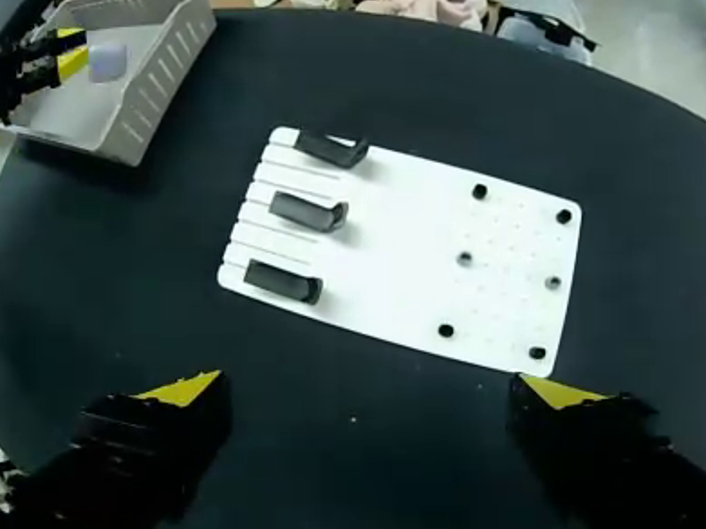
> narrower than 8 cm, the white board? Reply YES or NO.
NO
